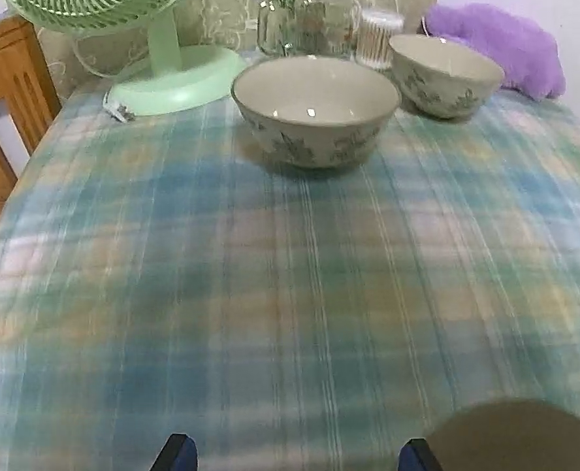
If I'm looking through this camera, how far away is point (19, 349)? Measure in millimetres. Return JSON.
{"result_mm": 216}
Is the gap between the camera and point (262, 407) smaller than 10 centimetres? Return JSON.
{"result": false}
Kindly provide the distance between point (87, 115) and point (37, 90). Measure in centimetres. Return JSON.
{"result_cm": 16.1}
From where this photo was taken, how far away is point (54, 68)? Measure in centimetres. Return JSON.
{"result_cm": 50.2}
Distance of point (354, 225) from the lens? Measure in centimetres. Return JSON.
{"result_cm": 28.6}
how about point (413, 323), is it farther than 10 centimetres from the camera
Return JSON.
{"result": true}
